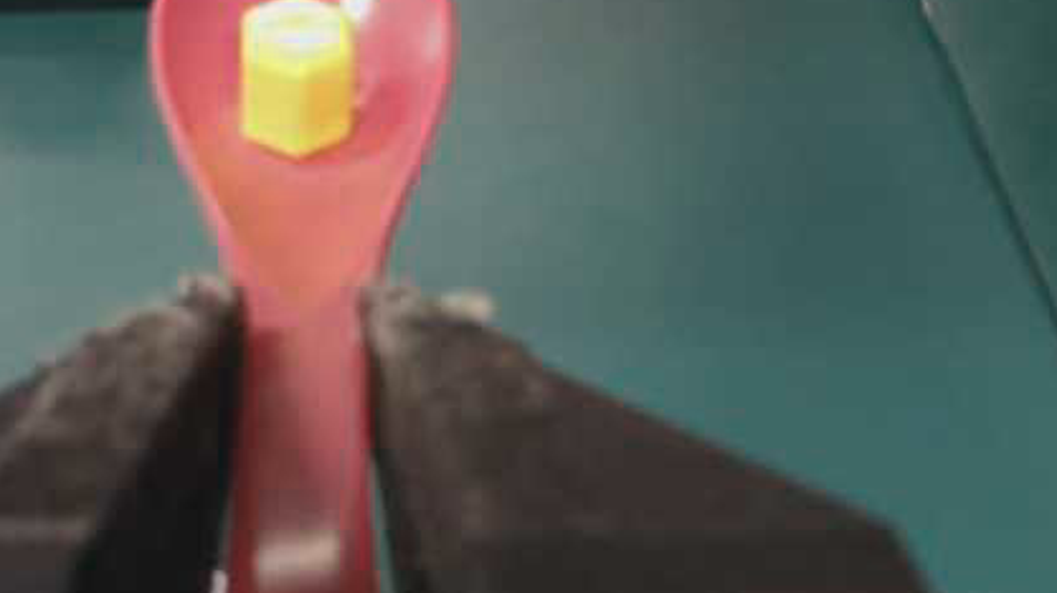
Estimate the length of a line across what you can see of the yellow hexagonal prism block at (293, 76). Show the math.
Physical size ≈ 1.3 cm
Opposite edges: (242, 76), (353, 76)
Size in pixels = 353 - 242 = 111 px
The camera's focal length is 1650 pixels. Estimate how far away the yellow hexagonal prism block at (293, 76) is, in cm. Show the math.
Distance = focal length · physical size / size in pixels = 1650 · 1.3 / 111 = 19.3 cm
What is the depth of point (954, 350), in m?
0.542
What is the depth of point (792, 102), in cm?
61.7
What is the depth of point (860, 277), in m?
0.560
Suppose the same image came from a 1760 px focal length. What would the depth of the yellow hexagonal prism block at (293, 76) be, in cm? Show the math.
Distance = focal length · physical size / size in pixels = 1760 · 1.3 / 111 = 20.6 cm
